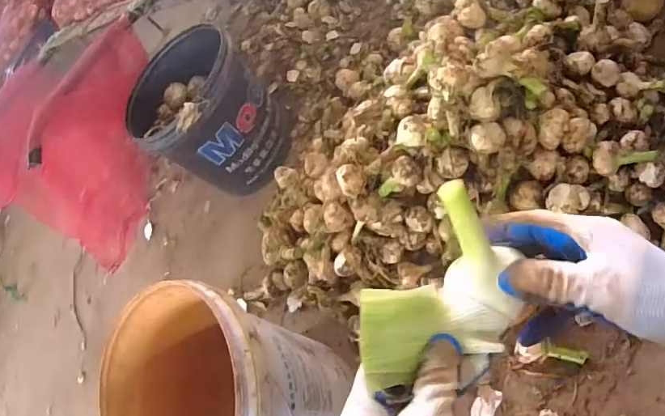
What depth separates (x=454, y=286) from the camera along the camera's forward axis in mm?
329

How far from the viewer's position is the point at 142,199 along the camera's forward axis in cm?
138.1

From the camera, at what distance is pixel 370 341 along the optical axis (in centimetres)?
29.1

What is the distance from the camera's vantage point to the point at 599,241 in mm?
275

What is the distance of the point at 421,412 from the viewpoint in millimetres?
267

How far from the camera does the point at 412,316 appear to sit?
0.301 m

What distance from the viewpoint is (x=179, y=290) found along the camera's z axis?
69.7cm

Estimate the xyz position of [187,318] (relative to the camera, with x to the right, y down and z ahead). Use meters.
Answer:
(-0.227, 0.152, 0.720)

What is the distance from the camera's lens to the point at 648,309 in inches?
9.51

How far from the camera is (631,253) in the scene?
26.0 cm
